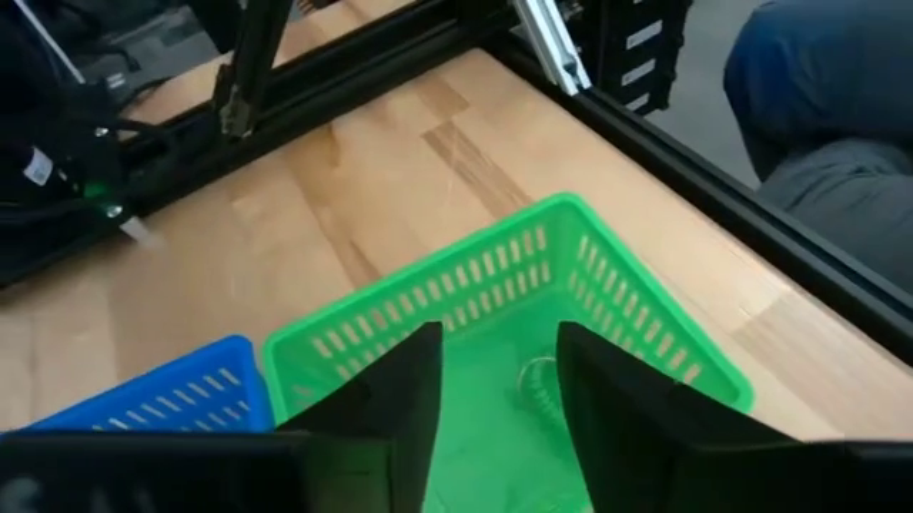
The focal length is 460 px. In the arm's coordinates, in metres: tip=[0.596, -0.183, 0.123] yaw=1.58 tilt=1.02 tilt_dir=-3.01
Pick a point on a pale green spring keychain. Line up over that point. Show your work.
Pale green spring keychain: pixel (538, 388)
Going straight down, the gripper lands at: (535, 465)
Error right in the image ≈ 0.004 m
Error up in the image ≈ 0.033 m
Image right, in the arm's axes = (cos(yaw), sin(yaw)) = (cos(1.58), sin(1.58)) = (-0.009, 1.000)
Image up, in the arm's axes = (-sin(yaw), cos(yaw)) = (-1.000, -0.009)
Move = error right × image right + error up × image up = 0.004 × (-0.009, 1.000) + 0.033 × (-1.000, -0.009) = (-0.033, 0.004) m
New position = tip + move = (0.596, -0.183) + (-0.033, 0.004) = (0.563, -0.179) m
Distance to move = √((-0.033)² + 0.004²) = 0.033 m
Lined up to begin with (within 0.02 m)? 0.033 ≥ 0.02, so no
